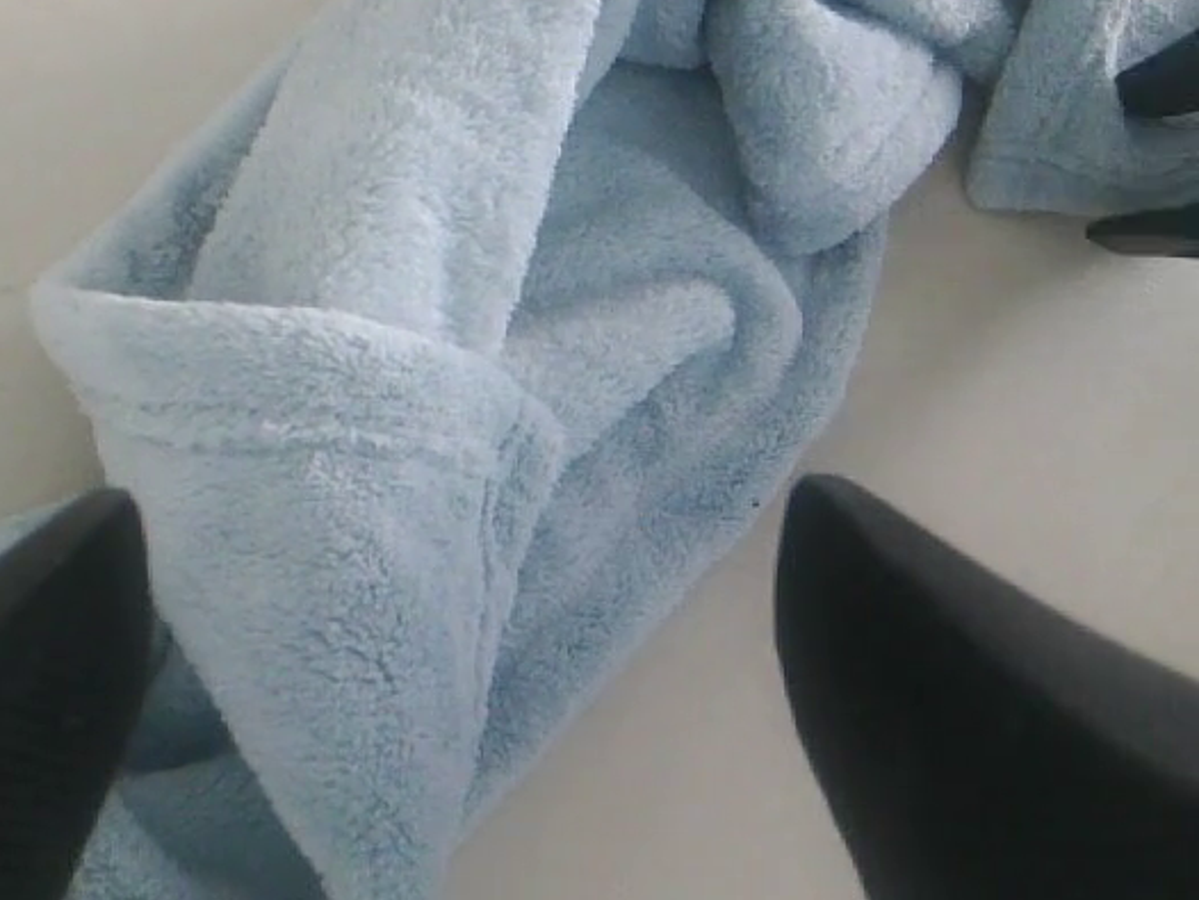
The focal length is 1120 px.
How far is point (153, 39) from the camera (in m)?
0.27
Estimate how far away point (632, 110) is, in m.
0.31
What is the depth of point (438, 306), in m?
0.22
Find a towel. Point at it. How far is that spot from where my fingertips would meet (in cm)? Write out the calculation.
Where the fingertips would meet: at (480, 615), depth ≈ 12.0 cm
Towel: at (472, 331), depth ≈ 22.6 cm
Forward = object depth − fingertip depth = 22.6 − 12.0 = 10.6 cm
Right of the fingertips ≈ 0.0 cm
Down from the fingertips ≈ -2.9 cm
Straight-line distance = √(forward² + right² + down²) = √(10.6² + 0.0² + (-2.9)²) = 11.0 cm
